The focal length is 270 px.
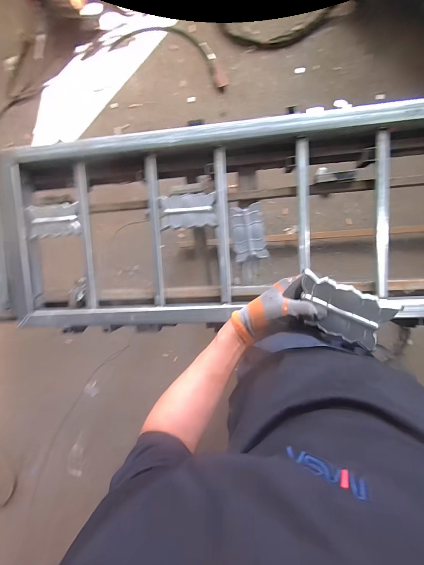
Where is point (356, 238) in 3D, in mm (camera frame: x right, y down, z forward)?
(714, -215, 1339)

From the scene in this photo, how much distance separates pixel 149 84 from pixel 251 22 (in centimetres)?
63.5

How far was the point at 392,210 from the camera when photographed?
1.534 meters

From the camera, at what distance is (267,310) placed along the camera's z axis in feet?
1.344

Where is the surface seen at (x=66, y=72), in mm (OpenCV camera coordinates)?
(-872, -1260, 1627)

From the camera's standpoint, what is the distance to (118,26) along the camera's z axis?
1541 mm

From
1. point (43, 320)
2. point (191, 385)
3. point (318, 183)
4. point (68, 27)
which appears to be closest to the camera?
point (191, 385)

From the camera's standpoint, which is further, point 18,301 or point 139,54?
point 139,54

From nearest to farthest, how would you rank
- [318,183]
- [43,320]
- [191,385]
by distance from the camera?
[191,385]
[318,183]
[43,320]

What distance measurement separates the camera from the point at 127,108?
1.612 m

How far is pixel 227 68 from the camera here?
4.788 ft

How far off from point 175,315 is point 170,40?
164.9 centimetres

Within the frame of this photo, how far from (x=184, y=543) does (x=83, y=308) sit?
63.6 centimetres

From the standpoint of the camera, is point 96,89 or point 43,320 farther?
point 96,89

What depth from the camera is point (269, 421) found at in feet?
0.937

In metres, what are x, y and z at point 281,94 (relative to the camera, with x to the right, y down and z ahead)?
(0.365, -0.986, 1.424)

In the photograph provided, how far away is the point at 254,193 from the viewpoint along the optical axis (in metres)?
0.662

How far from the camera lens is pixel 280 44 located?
1429mm

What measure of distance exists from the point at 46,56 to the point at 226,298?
74.22 inches

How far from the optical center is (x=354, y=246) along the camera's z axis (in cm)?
134.7

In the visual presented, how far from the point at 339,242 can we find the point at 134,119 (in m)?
1.373

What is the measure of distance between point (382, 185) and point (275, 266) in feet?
2.815

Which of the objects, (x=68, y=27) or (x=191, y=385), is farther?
(x=68, y=27)
